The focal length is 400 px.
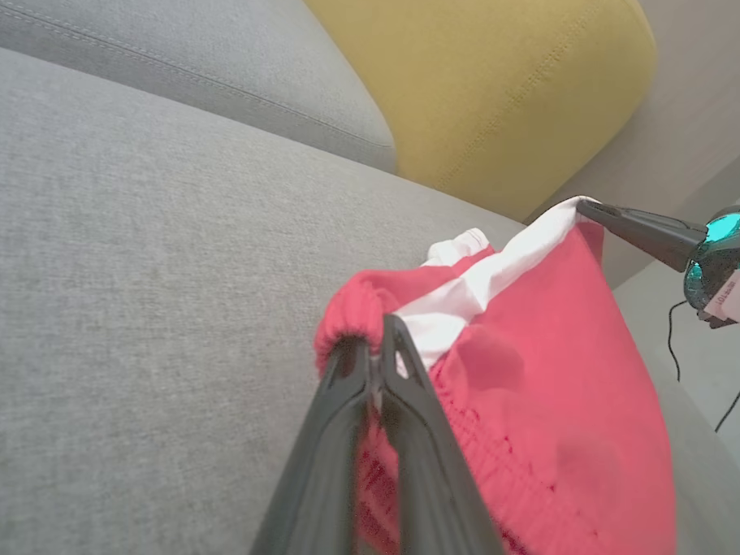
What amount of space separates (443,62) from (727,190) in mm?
532

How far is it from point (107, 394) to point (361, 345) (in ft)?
0.267

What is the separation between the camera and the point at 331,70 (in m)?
0.564

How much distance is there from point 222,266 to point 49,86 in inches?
5.31

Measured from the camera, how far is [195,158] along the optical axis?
0.717ft

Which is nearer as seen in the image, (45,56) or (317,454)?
(317,454)

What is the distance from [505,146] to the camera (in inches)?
23.70

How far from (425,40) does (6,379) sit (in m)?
0.702

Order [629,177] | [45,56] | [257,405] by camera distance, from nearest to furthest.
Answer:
1. [257,405]
2. [45,56]
3. [629,177]

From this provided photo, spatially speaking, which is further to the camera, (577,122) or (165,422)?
(577,122)

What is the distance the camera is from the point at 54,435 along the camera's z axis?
3.96 inches

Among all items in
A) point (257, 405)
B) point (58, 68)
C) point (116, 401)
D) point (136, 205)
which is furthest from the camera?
point (58, 68)

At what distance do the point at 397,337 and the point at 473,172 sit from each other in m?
0.584

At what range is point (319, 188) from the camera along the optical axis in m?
0.277

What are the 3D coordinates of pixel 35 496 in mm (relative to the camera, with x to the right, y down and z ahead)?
(-81, 53, 90)

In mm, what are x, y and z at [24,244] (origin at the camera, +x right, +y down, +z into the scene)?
(-115, -11, 130)

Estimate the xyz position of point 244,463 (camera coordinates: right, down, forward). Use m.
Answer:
(-0.040, 0.059, 0.123)

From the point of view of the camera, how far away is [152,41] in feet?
1.195

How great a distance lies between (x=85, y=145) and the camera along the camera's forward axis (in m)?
0.178

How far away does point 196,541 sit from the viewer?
10.3cm

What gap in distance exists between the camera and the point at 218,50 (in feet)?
1.357

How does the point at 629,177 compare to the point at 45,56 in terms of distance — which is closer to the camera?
the point at 45,56

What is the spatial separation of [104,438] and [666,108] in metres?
0.870
